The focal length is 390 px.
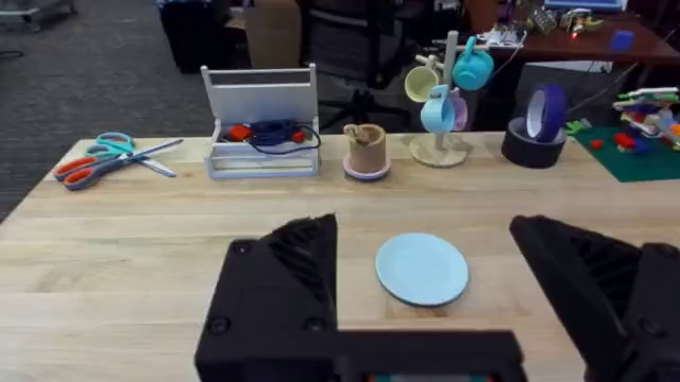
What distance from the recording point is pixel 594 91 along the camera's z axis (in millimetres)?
2770

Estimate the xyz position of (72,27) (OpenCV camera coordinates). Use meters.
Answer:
(-2.977, -1.895, 4.359)

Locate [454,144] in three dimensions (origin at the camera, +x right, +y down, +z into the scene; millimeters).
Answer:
(213, -91, 702)

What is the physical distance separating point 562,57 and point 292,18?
2089mm

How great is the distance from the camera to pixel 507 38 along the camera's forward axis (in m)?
1.415

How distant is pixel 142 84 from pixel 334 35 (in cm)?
195.4

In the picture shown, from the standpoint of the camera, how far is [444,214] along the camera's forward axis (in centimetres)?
57.4

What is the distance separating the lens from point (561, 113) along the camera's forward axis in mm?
591

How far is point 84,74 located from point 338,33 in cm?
258.3

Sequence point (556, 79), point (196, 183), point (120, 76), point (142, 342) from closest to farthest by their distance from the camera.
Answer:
point (142, 342), point (196, 183), point (556, 79), point (120, 76)

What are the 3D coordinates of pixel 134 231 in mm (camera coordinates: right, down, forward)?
(-292, 53, 558)

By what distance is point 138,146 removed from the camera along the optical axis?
72.6cm

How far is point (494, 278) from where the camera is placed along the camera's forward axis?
483 millimetres

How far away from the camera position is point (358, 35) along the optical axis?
1.899m

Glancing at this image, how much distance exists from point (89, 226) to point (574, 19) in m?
1.756

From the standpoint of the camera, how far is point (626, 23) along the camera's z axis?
1.558 metres

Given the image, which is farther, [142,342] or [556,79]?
[556,79]

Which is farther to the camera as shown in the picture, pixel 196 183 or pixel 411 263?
pixel 196 183

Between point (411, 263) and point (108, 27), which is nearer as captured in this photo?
point (411, 263)

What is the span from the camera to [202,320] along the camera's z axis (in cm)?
44.5

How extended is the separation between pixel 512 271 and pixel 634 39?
4.751ft

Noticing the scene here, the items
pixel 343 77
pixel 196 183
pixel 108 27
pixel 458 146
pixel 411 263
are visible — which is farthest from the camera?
pixel 108 27

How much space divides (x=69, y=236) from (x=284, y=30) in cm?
277.4
